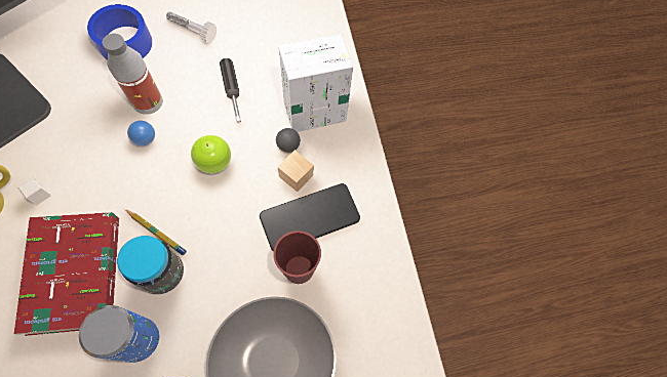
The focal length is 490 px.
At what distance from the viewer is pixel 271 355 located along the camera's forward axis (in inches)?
29.37

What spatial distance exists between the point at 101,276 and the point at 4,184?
0.732ft

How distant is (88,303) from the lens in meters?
0.74

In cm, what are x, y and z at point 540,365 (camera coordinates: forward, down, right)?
(141.1, 53.3, 62.2)

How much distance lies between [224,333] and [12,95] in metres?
0.56

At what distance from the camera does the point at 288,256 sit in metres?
0.79

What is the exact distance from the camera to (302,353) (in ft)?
2.45

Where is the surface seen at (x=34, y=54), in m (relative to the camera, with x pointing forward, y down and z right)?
(0.933, -0.239, -0.534)

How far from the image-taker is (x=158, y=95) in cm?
88.4

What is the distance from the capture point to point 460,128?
1708 mm

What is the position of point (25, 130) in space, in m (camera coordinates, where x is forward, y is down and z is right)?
(0.870, -0.096, -0.515)

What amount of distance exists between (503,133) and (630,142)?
0.48 m

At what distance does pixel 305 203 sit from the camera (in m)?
0.84

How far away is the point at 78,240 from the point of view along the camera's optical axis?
777 millimetres

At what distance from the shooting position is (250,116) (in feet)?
2.97
